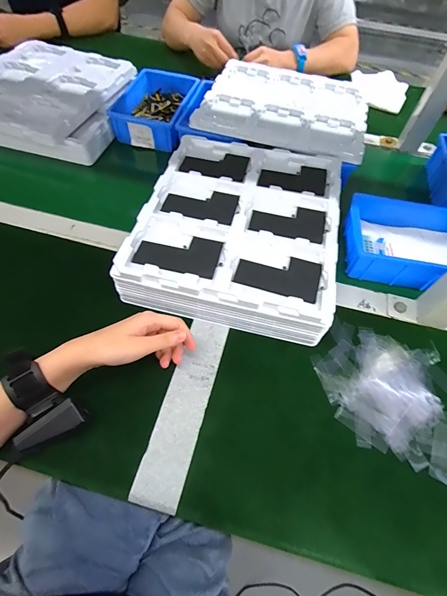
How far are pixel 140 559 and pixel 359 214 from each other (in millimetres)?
596

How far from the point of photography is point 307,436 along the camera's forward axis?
0.353 m

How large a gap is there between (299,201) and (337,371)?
0.255 m

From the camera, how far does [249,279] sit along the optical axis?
0.390 meters

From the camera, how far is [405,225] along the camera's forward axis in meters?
0.514

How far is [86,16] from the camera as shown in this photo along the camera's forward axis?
35.54 inches

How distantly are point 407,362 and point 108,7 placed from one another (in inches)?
48.78

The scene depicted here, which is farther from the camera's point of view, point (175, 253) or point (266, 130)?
point (266, 130)

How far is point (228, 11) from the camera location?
0.883 metres

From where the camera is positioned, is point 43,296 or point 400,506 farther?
point 43,296

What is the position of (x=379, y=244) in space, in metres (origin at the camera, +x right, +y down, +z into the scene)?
(0.257, -0.088, 0.504)

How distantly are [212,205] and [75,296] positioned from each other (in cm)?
34.8

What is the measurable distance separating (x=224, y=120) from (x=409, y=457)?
0.592 m

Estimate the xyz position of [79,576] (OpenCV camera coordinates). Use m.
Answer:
(-0.186, 0.359, 0.395)

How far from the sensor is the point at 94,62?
28.13 inches

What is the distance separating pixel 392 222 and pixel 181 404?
438 mm

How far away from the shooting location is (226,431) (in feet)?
1.154

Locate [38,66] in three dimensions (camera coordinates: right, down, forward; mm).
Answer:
(-433, -541, 716)

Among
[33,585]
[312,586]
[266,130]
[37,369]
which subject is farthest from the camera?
[312,586]

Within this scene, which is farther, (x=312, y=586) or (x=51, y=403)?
(x=312, y=586)

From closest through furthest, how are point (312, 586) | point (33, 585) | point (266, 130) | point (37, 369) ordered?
point (37, 369) < point (33, 585) < point (266, 130) < point (312, 586)

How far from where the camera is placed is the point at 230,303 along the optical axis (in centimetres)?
37.1

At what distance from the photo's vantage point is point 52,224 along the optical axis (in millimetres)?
513
